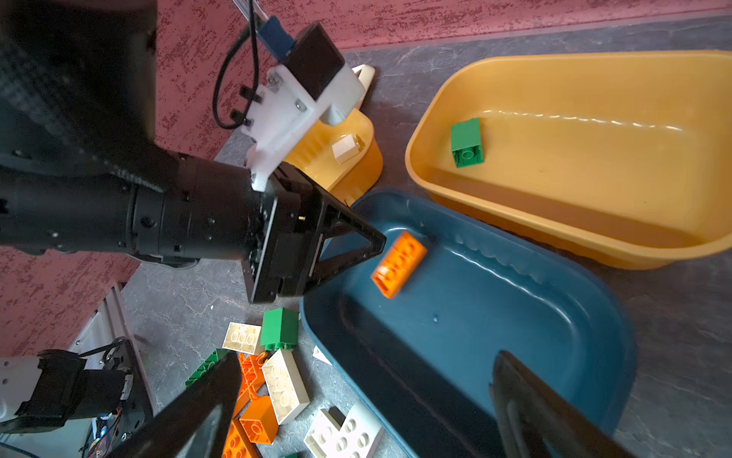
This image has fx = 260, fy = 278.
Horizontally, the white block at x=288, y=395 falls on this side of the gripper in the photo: left
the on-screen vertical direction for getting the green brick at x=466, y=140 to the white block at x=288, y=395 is down
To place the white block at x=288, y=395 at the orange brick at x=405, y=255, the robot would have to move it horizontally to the right in the image.
